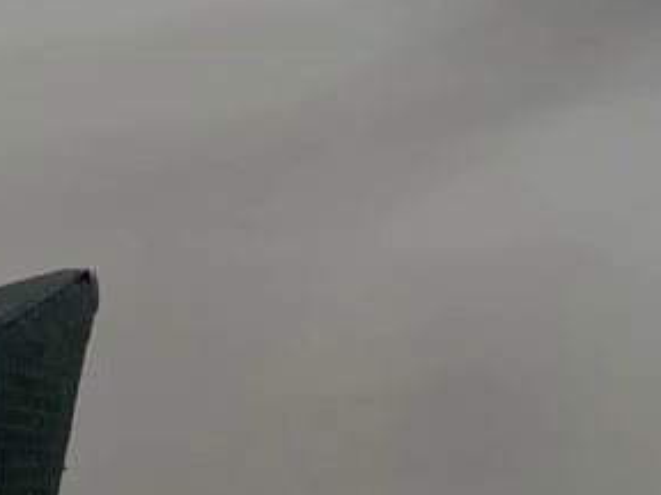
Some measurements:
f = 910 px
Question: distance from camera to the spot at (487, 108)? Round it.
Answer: 25 cm.

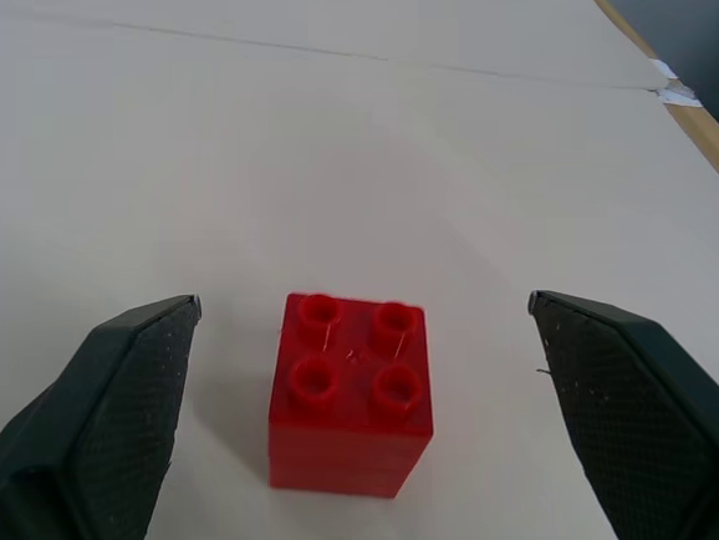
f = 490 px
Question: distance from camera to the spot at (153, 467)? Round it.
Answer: 7 cm.

